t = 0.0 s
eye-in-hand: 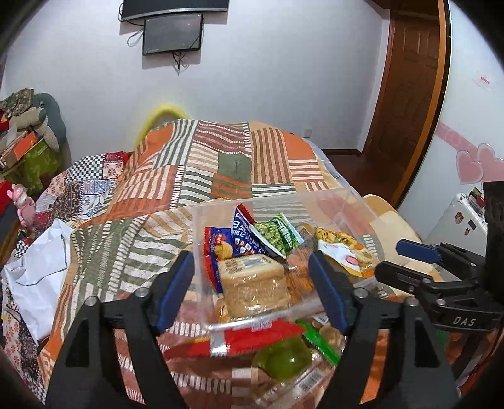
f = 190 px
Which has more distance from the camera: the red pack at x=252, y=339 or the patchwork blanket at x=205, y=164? It's the patchwork blanket.
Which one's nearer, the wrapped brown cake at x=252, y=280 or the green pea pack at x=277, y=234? The wrapped brown cake.
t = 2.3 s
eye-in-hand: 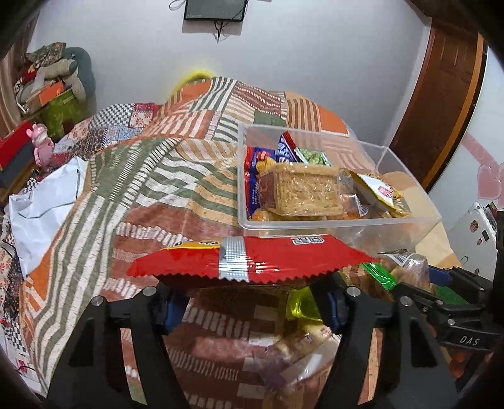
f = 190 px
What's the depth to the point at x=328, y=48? The point at x=328, y=48 sits about 105.9 cm away.
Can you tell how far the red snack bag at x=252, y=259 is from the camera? Around 7.2 cm.
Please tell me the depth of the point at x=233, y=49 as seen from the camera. 102.2 cm, roughly.
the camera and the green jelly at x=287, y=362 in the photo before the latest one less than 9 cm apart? nope
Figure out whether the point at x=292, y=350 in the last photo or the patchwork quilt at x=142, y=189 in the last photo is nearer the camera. Should be the point at x=292, y=350 in the last photo.
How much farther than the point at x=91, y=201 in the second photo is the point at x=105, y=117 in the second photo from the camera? It's 43.5 cm farther away.
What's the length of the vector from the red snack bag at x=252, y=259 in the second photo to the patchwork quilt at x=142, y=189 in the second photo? About 19.7 cm, straight-line.
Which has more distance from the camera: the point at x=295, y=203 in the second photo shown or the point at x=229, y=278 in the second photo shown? Farther: the point at x=295, y=203 in the second photo shown
